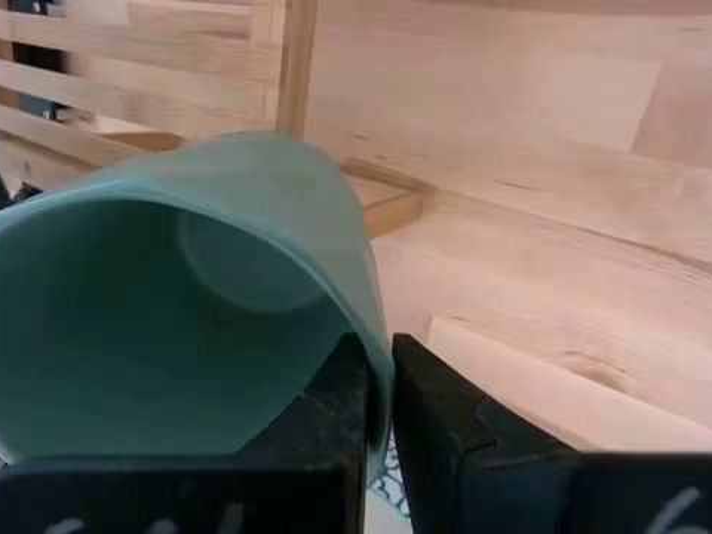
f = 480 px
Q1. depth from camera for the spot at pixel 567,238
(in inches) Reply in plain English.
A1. I'd estimate 12 in.

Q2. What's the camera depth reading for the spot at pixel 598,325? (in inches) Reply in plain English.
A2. Depth: 12 in.

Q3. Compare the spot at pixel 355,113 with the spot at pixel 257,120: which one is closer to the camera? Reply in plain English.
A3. The spot at pixel 257,120 is closer to the camera.

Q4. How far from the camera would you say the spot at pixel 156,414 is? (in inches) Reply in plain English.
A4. Its depth is about 5 in.

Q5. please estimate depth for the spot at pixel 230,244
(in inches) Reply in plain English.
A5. Estimated at 7 in.

